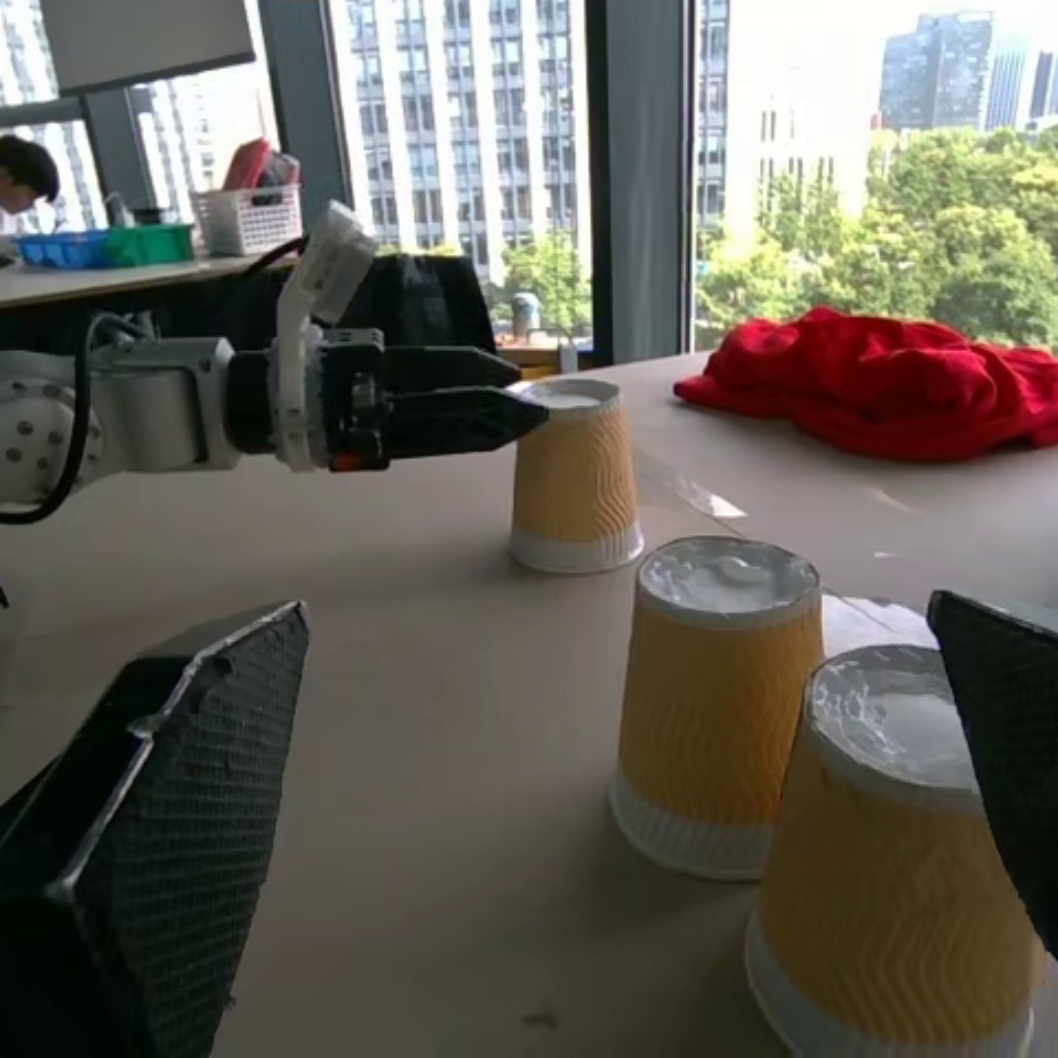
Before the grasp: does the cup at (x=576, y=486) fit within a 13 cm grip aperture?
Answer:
yes
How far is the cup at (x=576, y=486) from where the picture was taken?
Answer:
42.0 cm
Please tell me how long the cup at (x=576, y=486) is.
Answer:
9.6 cm
